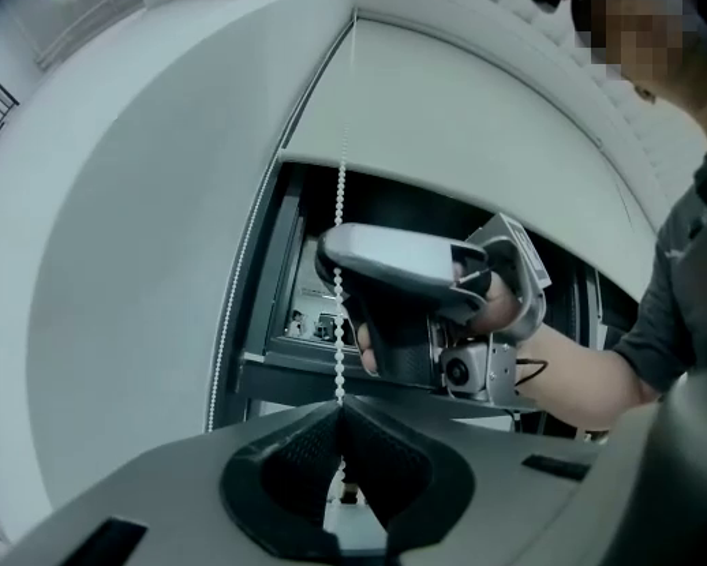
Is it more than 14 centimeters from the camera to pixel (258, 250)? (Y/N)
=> Y
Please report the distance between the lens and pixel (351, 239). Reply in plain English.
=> It's about 10.6 centimeters away.
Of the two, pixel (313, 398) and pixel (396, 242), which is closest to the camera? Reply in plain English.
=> That would be pixel (396, 242).
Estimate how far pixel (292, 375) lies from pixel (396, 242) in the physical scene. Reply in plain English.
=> Close to 28.4 centimeters.
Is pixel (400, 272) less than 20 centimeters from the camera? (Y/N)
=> Y
